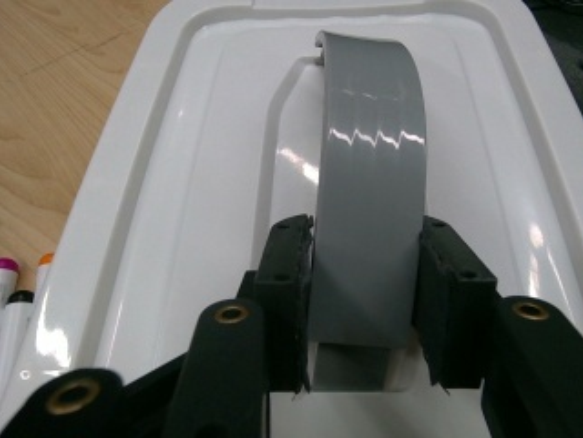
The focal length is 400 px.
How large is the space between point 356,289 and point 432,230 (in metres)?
0.023

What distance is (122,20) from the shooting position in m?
0.399

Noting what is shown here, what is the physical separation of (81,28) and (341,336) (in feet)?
1.393

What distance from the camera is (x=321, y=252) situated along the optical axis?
0.091m

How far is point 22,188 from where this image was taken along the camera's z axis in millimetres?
301

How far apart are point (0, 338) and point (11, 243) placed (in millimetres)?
69

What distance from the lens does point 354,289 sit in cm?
9.2

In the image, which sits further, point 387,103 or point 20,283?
point 20,283

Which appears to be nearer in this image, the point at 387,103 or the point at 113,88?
the point at 387,103

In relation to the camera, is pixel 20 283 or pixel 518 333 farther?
pixel 20 283

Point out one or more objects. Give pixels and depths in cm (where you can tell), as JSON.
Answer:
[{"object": "lid", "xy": [505, 137]}, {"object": "grey handle", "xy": [368, 165], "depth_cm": 9.2}]

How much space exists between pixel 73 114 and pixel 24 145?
0.141ft

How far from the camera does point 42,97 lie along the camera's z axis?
0.349 metres

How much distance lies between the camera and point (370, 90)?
10.4cm

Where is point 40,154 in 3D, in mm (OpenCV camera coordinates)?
(-190, -49, 318)

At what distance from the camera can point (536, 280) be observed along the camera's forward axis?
148 millimetres

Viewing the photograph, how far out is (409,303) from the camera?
92 millimetres

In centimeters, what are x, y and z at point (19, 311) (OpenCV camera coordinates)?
(-15.5, 5.3, 23.9)
